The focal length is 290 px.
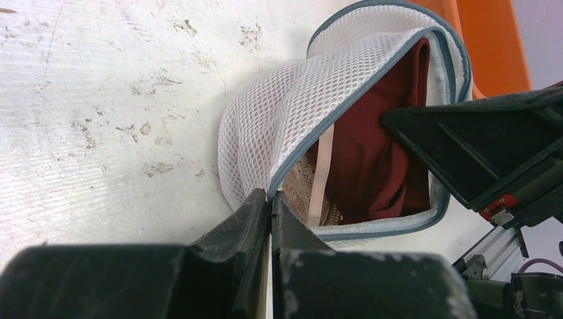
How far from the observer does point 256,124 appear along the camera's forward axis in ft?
0.581

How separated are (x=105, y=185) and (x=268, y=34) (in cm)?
22.3

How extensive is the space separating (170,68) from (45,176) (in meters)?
0.123

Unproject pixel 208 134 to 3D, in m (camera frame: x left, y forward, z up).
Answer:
(0.063, 0.251, 0.025)

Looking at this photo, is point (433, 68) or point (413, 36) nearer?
point (413, 36)

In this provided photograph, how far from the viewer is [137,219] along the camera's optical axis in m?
0.207

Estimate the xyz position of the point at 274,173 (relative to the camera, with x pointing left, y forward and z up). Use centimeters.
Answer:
(0.3, 13.7, -0.5)

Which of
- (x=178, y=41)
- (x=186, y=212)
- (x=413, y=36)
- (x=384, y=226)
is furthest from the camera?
(x=178, y=41)

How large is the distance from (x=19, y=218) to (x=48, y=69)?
0.327 ft

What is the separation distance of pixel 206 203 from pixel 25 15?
0.587 ft

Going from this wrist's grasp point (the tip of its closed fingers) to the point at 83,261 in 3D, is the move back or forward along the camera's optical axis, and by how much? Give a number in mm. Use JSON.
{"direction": "back", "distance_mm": 117}

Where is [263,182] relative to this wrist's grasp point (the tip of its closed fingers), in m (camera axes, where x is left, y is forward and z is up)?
(0.004, 0.011, 0.006)

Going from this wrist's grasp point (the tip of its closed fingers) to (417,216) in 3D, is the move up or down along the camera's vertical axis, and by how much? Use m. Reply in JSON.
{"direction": "down", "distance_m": 0.021}

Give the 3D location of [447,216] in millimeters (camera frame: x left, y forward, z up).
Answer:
(-274, 465, -87)

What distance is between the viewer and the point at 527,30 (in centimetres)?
55.4

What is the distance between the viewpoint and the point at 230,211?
0.249 metres

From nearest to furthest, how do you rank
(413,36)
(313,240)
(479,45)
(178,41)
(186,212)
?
(313,240) < (413,36) < (186,212) < (178,41) < (479,45)

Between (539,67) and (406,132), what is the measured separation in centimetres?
57.0

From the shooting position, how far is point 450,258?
0.447m

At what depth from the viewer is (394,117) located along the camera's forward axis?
197 mm

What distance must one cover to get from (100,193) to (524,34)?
2.481 feet

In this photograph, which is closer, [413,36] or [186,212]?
[413,36]

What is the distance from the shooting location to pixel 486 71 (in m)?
0.550

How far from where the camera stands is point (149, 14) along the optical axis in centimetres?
24.2

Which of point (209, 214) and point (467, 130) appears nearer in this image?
point (467, 130)

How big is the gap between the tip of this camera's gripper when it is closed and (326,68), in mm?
81

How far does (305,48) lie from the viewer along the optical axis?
0.345 metres
